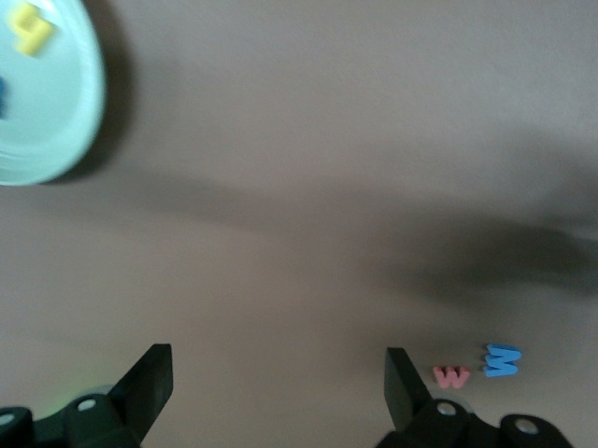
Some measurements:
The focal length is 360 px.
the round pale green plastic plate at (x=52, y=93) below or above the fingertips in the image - Above
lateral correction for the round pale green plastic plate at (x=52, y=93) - Left
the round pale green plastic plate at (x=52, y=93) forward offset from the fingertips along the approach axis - 5.7 inches
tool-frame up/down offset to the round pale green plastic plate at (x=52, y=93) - Up: 6.3 inches
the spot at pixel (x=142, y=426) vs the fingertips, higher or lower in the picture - Lower
